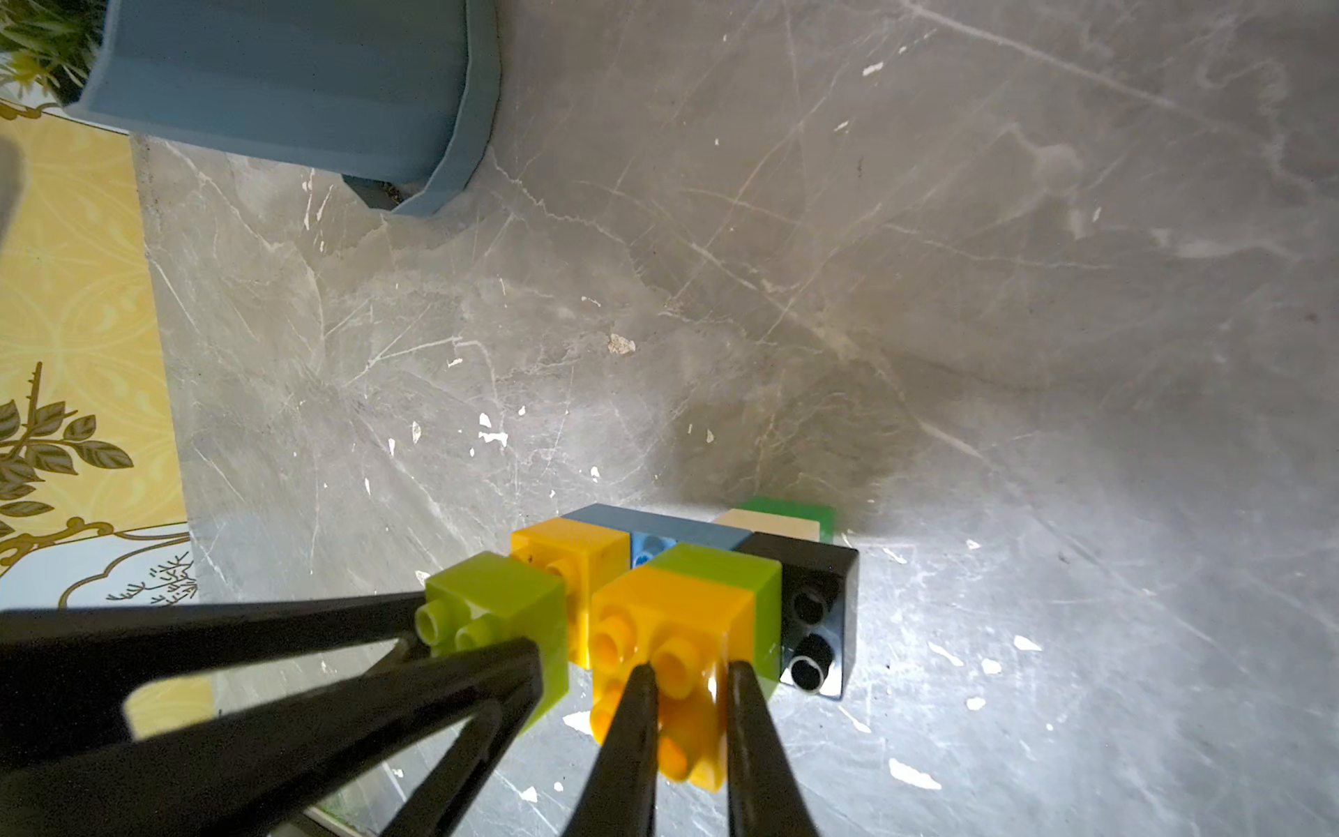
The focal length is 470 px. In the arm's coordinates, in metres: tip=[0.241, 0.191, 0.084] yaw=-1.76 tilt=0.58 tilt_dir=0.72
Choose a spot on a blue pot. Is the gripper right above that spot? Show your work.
Blue pot: at (356, 88)
Where the gripper would land: (689, 687)
Gap right in the image: about -0.178 m
Gap up in the image: about 0.165 m
Image right, in the arm's axes = (cos(yaw), sin(yaw)) = (cos(-1.76), sin(-1.76)) = (-0.188, -0.982)
Image up, in the arm's axes = (-sin(yaw), cos(yaw)) = (0.982, -0.188)
Move = gap right * image right + gap up * image up = -0.178 * (-0.188, -0.982) + 0.165 * (0.982, -0.188) = (0.195, 0.144) m
Target = tip + move = (0.241, 0.191) + (0.195, 0.144) = (0.436, 0.335) m
Length of the move = sqrt(0.195^2 + 0.144^2) = 0.242 m
Lined up (within 0.02 m)? 0.242 >= 0.02, so no
